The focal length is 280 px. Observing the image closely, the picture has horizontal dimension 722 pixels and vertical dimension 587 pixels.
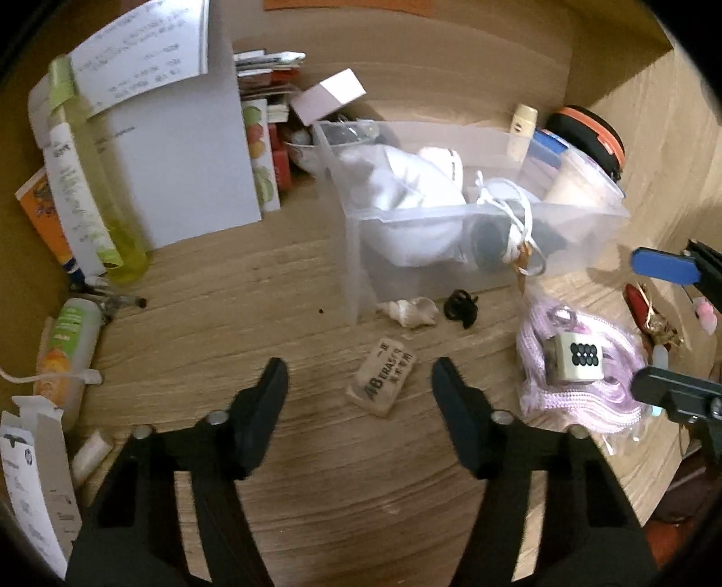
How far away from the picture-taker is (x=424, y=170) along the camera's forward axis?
4.82 inches

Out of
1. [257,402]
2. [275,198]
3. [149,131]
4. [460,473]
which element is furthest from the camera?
[275,198]

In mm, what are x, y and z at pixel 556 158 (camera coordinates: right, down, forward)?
(213, -145, 220)

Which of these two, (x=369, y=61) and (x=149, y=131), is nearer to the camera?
(x=149, y=131)

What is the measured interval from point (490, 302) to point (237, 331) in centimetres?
17.0

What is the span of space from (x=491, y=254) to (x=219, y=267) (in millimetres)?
196

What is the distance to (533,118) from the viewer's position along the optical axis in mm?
307

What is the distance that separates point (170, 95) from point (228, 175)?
8.9 cm

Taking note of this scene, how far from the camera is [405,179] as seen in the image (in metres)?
0.115

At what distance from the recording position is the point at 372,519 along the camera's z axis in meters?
0.094

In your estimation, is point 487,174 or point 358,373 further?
point 487,174

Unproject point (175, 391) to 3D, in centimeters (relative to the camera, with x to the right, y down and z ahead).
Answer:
(-11.0, 5.9, 13.0)

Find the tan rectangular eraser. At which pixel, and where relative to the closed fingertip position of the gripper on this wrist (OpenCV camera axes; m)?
(382, 383), offset (0.011, 0.011, 0.002)

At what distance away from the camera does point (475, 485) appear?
0.336 ft

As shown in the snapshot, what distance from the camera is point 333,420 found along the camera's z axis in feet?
0.419

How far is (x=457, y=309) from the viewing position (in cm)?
16.5

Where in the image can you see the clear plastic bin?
(357, 253)

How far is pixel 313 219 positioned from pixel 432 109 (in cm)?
25.6

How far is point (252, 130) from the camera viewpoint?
193 millimetres
